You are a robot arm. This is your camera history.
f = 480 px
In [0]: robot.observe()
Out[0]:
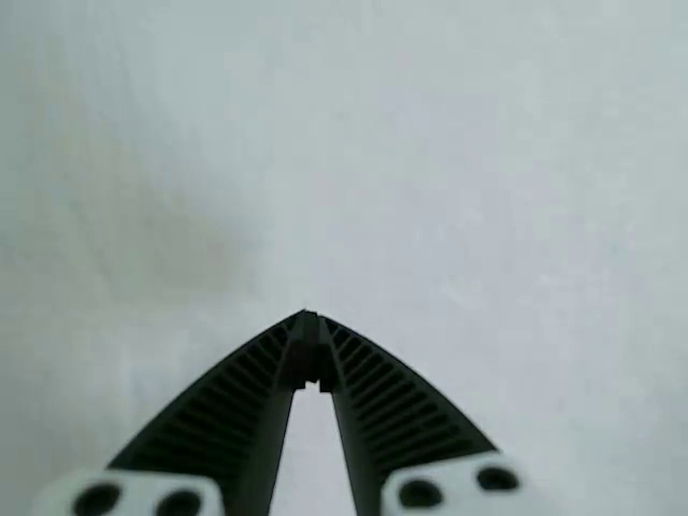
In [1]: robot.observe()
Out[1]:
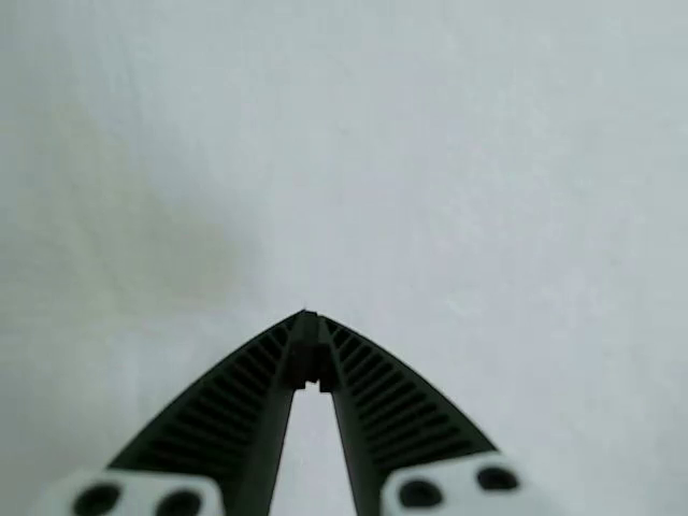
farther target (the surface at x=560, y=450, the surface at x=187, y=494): surface at x=560, y=450
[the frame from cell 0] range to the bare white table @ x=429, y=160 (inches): 6.2
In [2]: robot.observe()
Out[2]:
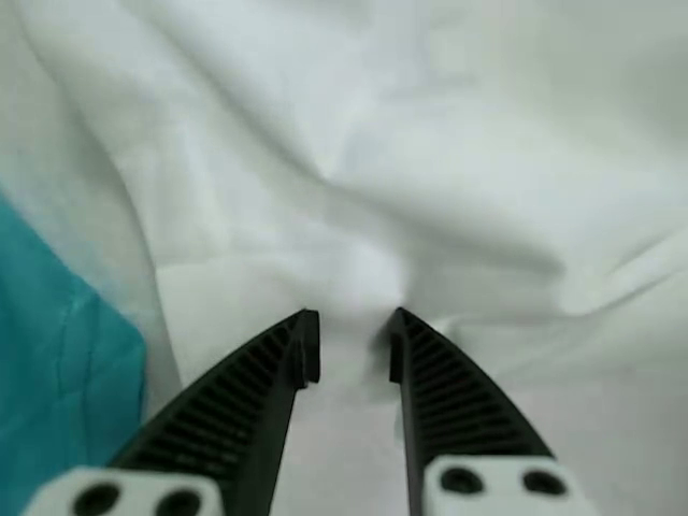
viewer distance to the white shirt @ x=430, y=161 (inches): 4.7
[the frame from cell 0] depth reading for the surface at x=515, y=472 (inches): 3.0
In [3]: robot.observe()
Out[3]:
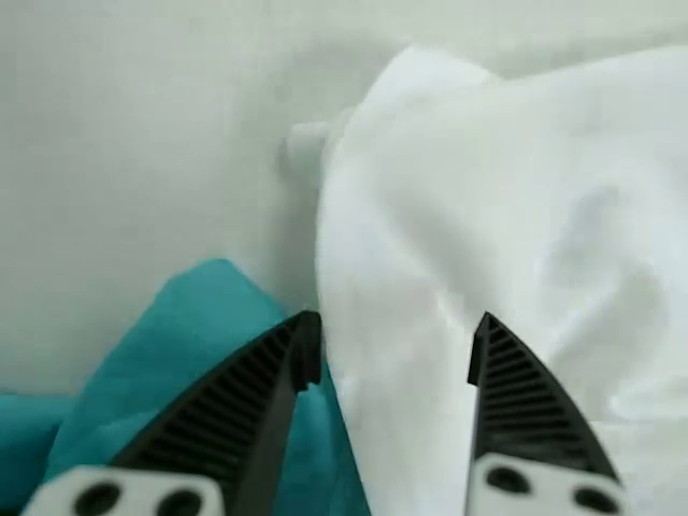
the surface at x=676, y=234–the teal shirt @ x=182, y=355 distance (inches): 5.7
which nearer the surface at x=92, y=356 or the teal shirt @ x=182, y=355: teal shirt @ x=182, y=355
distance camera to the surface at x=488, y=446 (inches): 3.2
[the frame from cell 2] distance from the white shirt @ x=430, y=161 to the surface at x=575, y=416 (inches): 3.0
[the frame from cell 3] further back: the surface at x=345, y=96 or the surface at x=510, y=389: surface at x=345, y=96
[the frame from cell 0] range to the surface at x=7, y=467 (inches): 7.1
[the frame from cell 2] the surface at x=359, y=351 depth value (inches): 5.2
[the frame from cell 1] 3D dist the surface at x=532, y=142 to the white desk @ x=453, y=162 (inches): 1.0
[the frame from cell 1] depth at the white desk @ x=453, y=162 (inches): 6.3
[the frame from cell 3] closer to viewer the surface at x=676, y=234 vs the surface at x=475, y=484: surface at x=475, y=484
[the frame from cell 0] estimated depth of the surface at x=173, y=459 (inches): 3.2
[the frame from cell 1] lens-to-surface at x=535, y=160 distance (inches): 6.2
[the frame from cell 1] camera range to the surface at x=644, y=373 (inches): 6.5
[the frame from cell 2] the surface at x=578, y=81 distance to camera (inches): 4.5
